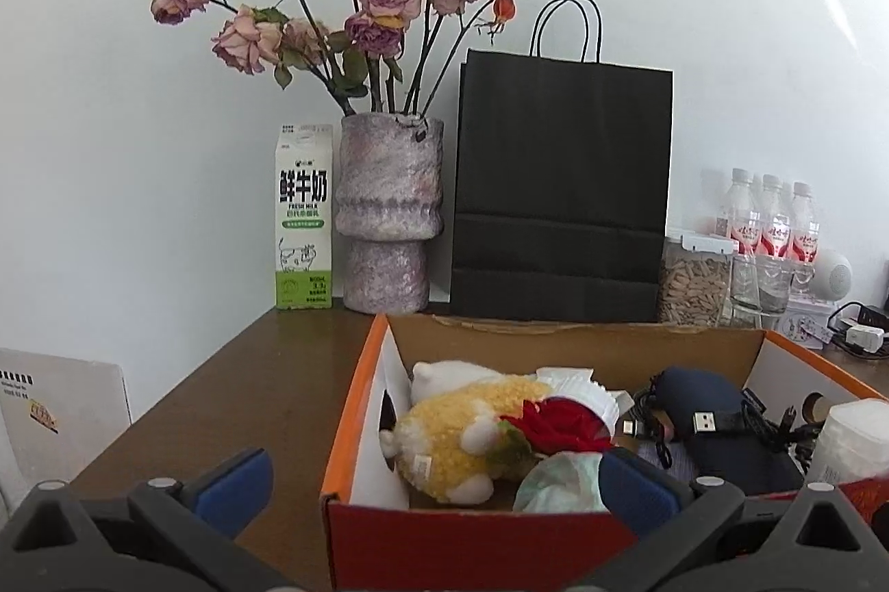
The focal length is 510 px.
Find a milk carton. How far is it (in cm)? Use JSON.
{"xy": [303, 217], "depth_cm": 59.8}
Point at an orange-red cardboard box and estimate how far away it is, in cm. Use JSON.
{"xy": [476, 542], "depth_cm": 15.4}
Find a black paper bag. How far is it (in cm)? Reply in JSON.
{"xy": [561, 189], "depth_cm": 56.3}
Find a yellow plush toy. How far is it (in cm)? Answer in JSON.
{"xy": [455, 436], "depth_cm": 23.8}
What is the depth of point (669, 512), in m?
0.094
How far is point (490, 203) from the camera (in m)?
0.571
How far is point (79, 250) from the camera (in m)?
0.721
